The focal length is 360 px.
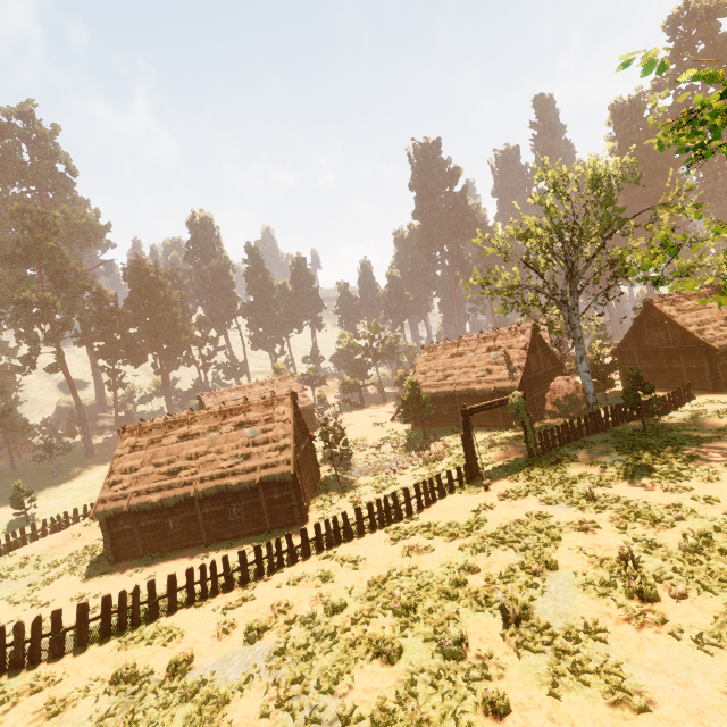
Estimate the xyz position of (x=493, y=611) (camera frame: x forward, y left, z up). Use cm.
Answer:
(922, -330, -629)

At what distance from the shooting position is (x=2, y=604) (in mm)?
19609

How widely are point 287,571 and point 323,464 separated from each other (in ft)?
65.9

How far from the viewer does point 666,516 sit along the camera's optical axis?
11.8 metres

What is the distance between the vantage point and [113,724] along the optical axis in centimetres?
858

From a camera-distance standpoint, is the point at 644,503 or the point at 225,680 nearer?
the point at 225,680

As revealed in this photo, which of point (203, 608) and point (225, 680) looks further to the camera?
point (203, 608)

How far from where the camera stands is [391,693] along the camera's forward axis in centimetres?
768

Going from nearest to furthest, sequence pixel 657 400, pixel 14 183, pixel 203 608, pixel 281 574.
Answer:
pixel 203 608 < pixel 281 574 < pixel 657 400 < pixel 14 183

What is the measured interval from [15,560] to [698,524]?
36028 mm

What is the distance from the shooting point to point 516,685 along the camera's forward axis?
7125 millimetres

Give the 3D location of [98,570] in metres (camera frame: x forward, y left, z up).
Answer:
(21.72, 15.85, -12.39)

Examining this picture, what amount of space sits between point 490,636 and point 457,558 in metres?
3.59

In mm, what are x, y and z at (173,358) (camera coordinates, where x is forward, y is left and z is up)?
(66562, 34841, 936)

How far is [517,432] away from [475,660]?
19.3 meters

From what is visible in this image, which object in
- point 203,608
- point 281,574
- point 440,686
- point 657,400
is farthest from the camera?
point 657,400

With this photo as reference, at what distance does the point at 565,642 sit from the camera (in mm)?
7844

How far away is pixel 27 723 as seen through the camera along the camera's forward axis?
29.1 feet

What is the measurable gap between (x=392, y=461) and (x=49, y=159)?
271 feet

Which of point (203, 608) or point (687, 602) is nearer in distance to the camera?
point (687, 602)

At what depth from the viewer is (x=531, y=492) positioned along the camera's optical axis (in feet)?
51.3

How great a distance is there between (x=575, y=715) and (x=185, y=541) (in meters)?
22.4

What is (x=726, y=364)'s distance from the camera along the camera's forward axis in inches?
1105
